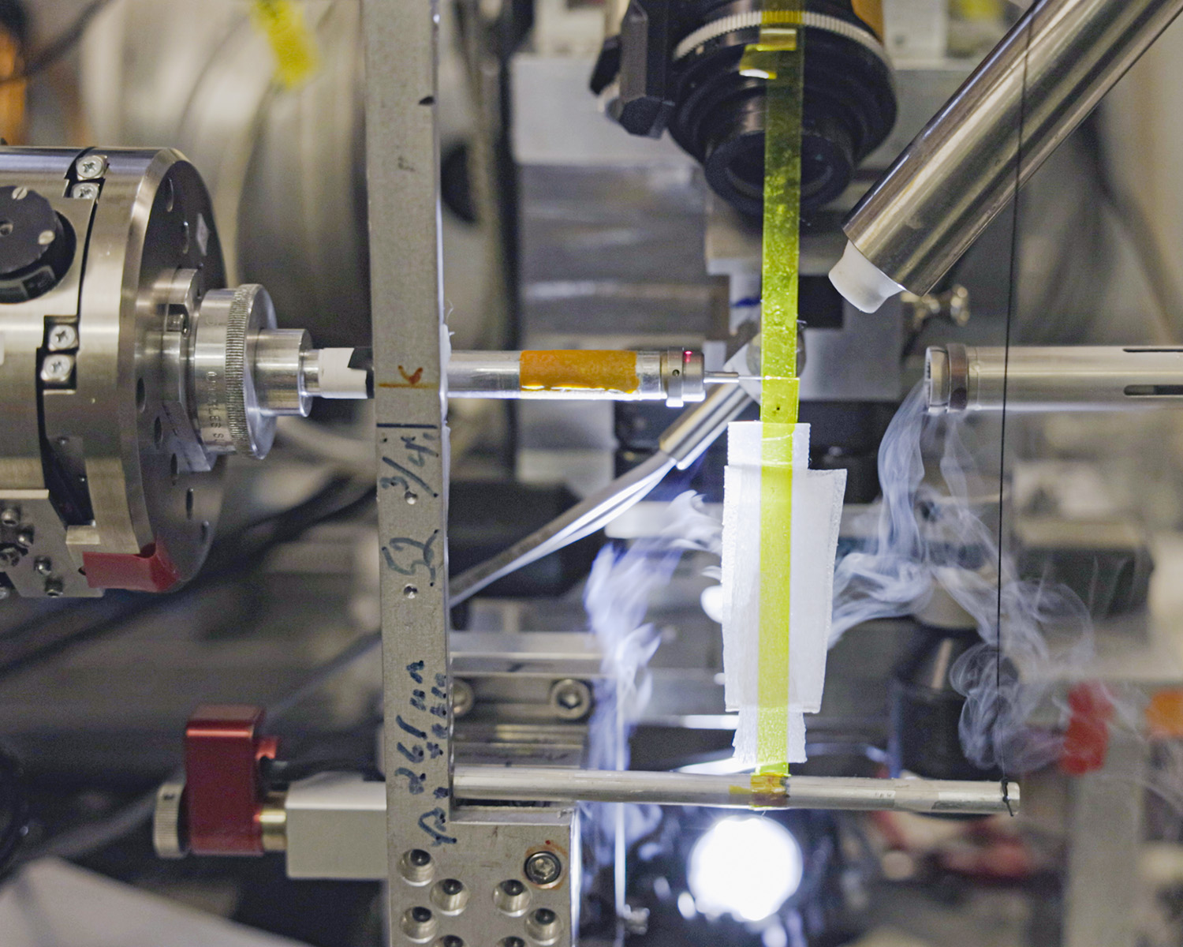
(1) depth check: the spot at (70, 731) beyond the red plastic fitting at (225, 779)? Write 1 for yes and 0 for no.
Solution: 1
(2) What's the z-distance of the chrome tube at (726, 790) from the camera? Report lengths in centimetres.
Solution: 22.1 centimetres
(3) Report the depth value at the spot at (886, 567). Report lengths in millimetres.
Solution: 287 millimetres
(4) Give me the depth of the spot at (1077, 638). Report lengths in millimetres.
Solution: 282 millimetres
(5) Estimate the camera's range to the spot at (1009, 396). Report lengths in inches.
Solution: 9.2 inches
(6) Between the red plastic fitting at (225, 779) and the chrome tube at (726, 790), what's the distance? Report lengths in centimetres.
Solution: 11.3 centimetres
